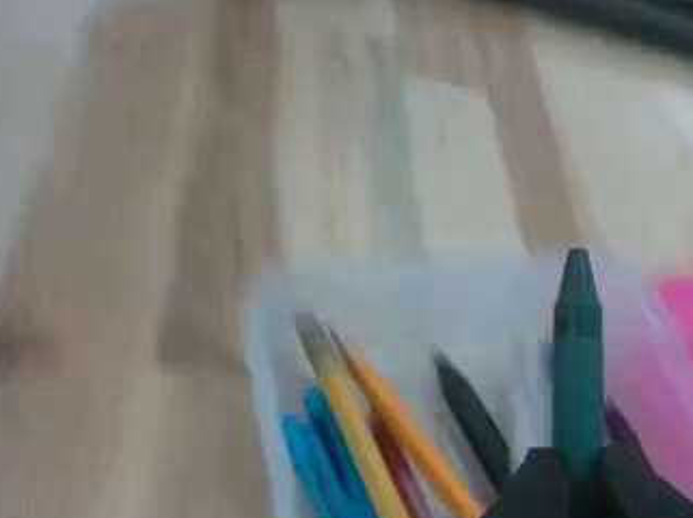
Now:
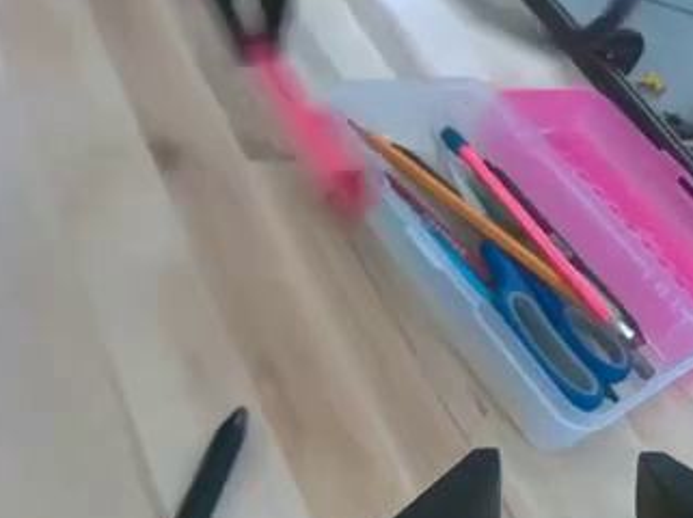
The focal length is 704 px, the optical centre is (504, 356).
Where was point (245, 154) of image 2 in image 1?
[159, 358]
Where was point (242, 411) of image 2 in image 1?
out of view
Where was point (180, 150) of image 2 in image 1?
[43, 345]
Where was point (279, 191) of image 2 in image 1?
[179, 436]
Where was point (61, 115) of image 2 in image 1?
out of view
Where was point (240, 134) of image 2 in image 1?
[175, 321]
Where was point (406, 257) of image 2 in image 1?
out of view
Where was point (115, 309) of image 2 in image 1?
out of view
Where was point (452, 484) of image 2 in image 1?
on the gripper
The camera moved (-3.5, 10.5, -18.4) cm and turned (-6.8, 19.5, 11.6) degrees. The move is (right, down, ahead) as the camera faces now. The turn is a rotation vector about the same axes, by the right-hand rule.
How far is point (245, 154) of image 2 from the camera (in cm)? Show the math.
Same point in image 1: (159, 358)
Lens distortion: small
Without the rotation = (159, 358) rotated by (6.8, -19.5, -11.6) degrees = (-213, 381)
Parallax in x = -213 − 245 = -458 px
Pixels from centre = -213 − 504 = -717 px
Depth = (focal length × move right − pixels from centre × move ahead) ÷ parallax = (704 × (-3.5) − (-717) × (-18.4)) ÷ (-458) = (-2464 − 13192.8) ÷ (-458) = -15656.8 ÷ (-458) = 34.2 cm
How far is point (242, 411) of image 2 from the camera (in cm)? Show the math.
Same point in image 1: out of view, so can't triangulate
Estimated depth ≈ 24.9 cm
